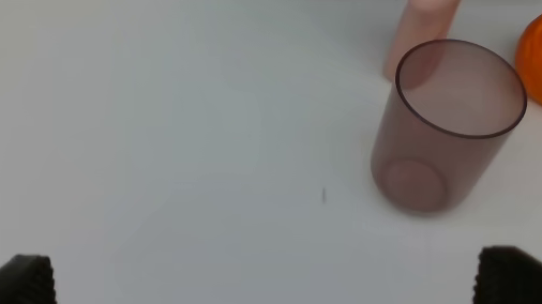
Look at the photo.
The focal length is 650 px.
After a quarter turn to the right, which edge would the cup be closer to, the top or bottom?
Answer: bottom
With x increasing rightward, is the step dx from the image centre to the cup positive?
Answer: yes
